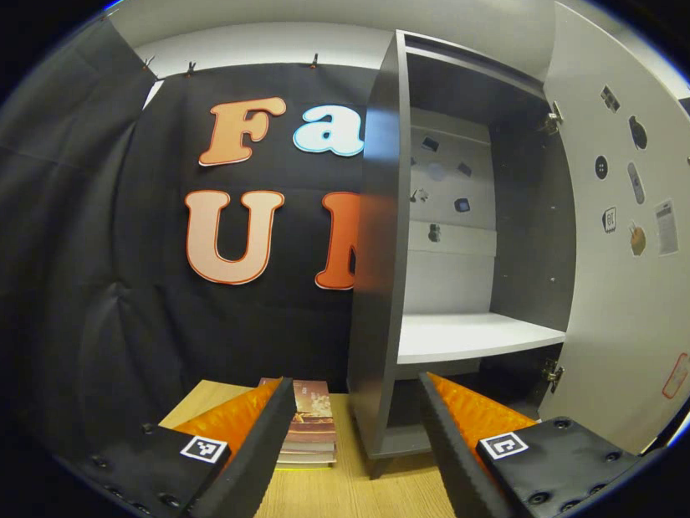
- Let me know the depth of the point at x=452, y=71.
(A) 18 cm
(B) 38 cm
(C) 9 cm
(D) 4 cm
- B
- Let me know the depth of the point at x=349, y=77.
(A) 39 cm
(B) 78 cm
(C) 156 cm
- B
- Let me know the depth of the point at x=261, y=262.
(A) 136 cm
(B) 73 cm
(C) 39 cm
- B
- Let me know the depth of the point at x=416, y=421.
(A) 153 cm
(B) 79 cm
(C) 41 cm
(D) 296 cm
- C
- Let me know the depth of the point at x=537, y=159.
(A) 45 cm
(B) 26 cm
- A
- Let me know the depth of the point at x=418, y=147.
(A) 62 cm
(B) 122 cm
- A
